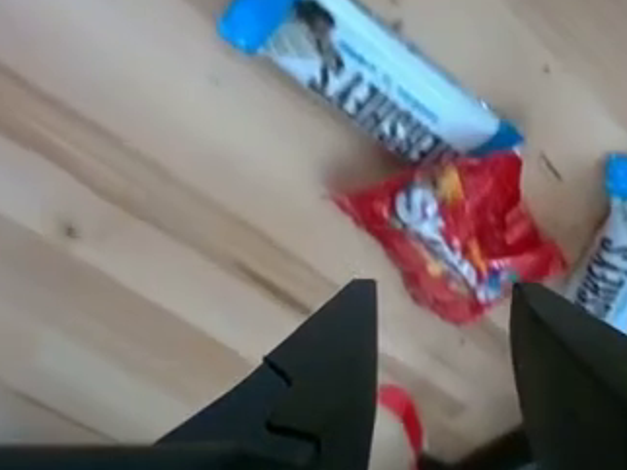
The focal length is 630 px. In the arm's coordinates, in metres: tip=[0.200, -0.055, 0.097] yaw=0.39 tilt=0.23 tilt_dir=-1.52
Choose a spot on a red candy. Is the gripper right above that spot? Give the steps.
Red candy: at (452, 233)
Where the gripper would land: (460, 91)
Error right in the image ≈ 0.000 m
Error up in the image ≈ -0.042 m
Image right, in the arm's axes = (cos(yaw), sin(yaw)) = (cos(0.39), sin(0.39)) = (0.925, 0.380)
Image up, in the arm's axes = (-sin(yaw), cos(yaw)) = (-0.380, 0.925)
Move = error right × image right + error up × image up = 0.000 × (0.925, 0.380) + (-0.042) × (-0.380, 0.925) = (0.016, -0.039) m
Target = tip + move = (0.200, -0.055) + (0.016, -0.039) = (0.216, -0.094) m
Length of the move = √(0.016² + (-0.039)²) = 0.042 m
Lined up (within 0.02 m)? 0.042 ≥ 0.02, so no
